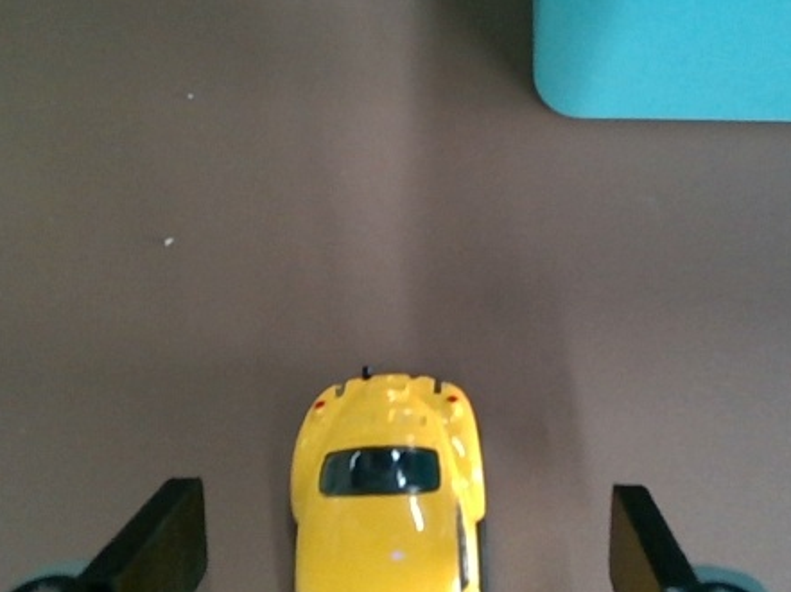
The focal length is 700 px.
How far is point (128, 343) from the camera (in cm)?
18.7
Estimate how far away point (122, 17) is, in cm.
20.4
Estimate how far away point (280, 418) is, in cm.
18.3
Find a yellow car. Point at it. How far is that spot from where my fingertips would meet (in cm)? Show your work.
Where the fingertips would meet: pixel (413, 499), depth ≈ 16.4 cm
Yellow car: pixel (390, 504), depth ≈ 14.9 cm
Ahead = object depth - fingertip depth = 14.9 - 16.4 = -1.5 cm
Right of the fingertips ≈ -0.4 cm
Down from the fingertips ≈ -0.4 cm
Total distance = sqrt(ahead^2 + right^2 + down^2) = sqrt((-1.5)^2 + (-0.4)^2 + (-0.4)^2) = 1.6 cm
